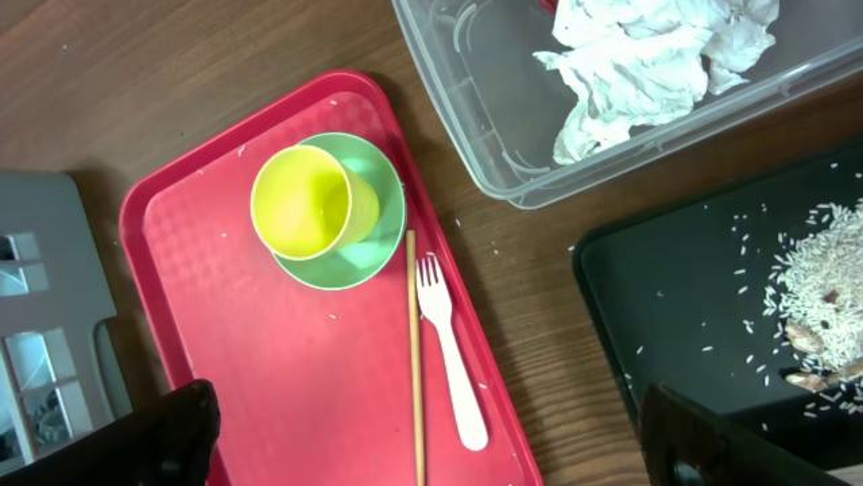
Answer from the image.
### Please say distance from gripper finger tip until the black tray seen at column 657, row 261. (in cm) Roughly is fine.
I'd put it at 28 centimeters.

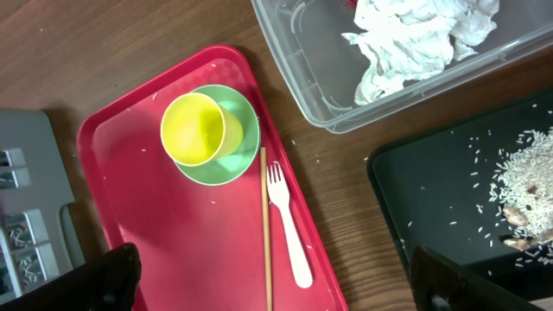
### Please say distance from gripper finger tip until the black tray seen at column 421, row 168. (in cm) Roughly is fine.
I'd put it at 28 centimeters.

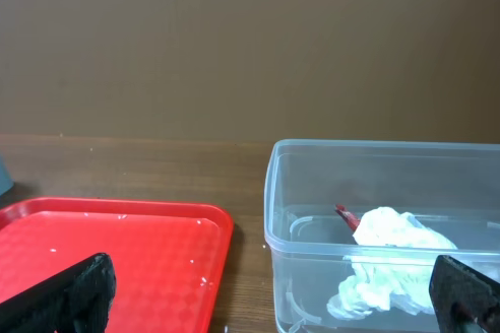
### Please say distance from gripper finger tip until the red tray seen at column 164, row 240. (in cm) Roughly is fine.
I'd put it at 32 centimeters.

